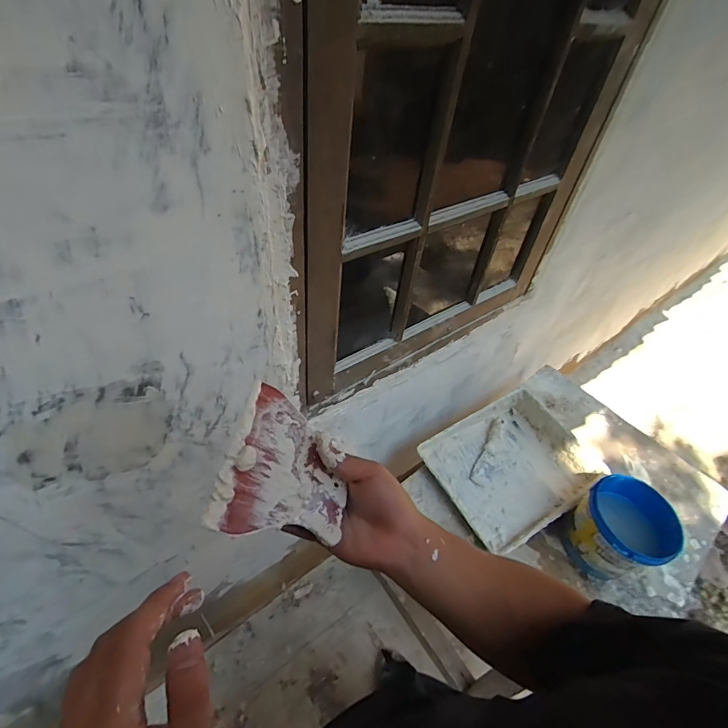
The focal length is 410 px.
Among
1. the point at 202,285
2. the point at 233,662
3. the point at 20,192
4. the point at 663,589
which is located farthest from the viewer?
the point at 233,662

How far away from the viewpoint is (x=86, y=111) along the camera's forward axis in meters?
0.28

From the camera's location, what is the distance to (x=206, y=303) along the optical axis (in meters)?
0.43

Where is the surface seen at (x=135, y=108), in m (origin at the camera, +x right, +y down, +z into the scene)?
(-0.163, -0.182, 0.294)

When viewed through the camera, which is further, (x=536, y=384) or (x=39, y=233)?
(x=536, y=384)

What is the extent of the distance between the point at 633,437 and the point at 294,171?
1.15 m

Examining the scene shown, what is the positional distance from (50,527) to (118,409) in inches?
7.46

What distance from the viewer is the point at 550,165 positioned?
77.1cm

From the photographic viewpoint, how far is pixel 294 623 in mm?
1180

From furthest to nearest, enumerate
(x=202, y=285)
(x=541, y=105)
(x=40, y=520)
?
(x=541, y=105) → (x=40, y=520) → (x=202, y=285)

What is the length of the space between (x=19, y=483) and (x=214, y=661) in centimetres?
96.9

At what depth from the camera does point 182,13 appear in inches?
10.96

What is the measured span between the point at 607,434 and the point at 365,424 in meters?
0.70

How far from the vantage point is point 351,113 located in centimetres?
41.3

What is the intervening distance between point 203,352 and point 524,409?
0.87 m

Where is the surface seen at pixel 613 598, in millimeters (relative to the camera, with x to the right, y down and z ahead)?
(516, 484, 852)

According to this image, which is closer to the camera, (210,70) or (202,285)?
(210,70)

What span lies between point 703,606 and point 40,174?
2224 millimetres

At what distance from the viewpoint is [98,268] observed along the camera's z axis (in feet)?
1.13

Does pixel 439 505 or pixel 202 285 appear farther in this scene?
pixel 439 505

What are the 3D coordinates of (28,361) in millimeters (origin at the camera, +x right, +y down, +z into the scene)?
(-291, -2, 357)

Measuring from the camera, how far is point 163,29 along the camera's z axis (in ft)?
0.91

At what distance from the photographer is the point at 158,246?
1.195 feet
